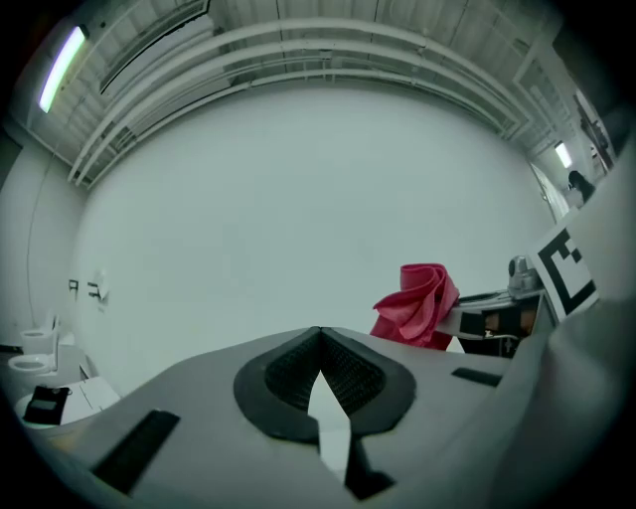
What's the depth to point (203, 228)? 508 mm.
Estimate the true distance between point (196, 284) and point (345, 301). 526 mm.
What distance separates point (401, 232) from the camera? 485 mm.
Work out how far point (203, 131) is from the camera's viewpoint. 707 mm.
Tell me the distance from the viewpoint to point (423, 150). 609 mm.
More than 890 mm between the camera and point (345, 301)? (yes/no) No.
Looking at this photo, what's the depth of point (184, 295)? 443 mm.
